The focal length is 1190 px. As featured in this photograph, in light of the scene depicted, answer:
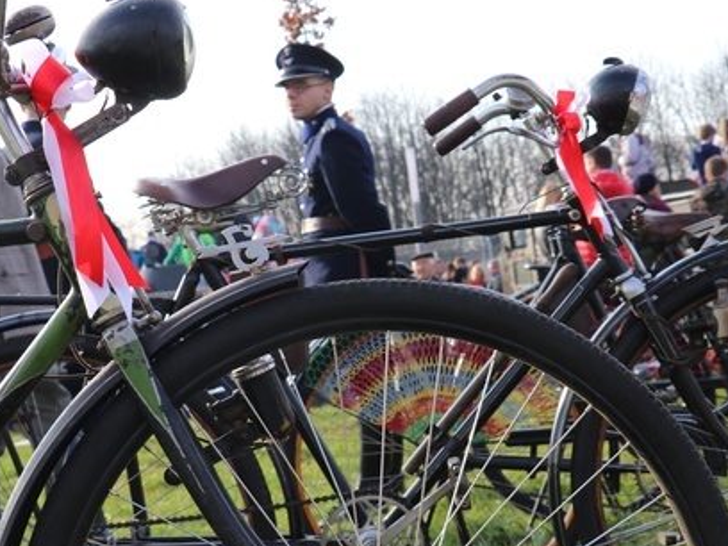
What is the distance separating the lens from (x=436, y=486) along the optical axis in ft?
7.82

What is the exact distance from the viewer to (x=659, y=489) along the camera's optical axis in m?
1.82

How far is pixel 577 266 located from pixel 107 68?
1.83 m

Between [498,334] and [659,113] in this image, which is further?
[659,113]

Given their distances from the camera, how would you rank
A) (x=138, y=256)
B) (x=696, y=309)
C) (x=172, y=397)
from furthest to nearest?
(x=138, y=256), (x=696, y=309), (x=172, y=397)

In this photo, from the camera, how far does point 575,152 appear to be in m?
3.07

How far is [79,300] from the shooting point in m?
1.83

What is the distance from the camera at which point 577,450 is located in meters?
2.51

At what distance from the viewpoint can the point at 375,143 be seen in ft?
168

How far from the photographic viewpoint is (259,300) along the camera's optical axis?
1693 millimetres

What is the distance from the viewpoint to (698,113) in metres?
57.8

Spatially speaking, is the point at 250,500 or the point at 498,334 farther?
the point at 250,500

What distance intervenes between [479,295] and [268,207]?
1.43m

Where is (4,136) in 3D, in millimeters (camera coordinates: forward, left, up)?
(1895, 557, 211)

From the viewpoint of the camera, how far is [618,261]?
2.91 metres

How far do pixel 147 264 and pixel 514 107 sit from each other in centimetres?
1152

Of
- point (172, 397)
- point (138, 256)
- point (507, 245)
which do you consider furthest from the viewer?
point (138, 256)

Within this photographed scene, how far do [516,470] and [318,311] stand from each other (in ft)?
5.78

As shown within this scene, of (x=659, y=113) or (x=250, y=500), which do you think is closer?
(x=250, y=500)

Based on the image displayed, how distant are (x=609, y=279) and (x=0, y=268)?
2.20 m

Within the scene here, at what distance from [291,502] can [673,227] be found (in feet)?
4.86

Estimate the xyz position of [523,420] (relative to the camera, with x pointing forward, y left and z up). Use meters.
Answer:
(2.78, -0.38, -0.35)

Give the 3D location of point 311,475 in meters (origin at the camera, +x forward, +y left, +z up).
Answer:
(2.51, 0.11, -0.43)
